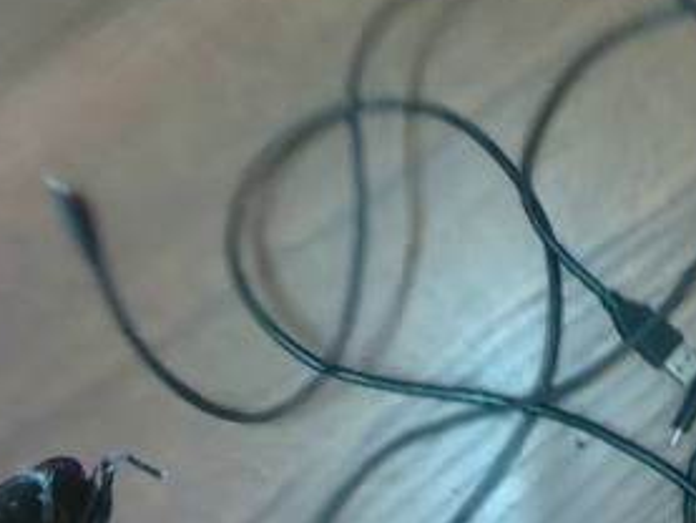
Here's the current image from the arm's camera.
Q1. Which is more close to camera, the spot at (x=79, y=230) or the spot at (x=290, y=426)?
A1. the spot at (x=290, y=426)

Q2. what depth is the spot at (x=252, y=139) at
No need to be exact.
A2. ~40 cm

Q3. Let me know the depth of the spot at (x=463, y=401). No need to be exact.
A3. ~34 cm

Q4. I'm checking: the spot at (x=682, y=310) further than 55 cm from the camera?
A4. no

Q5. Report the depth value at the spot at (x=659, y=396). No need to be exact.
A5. ~32 cm

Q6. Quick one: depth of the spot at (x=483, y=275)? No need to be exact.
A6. ~35 cm

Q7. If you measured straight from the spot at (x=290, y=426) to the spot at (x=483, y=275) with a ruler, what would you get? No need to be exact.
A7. ~11 cm

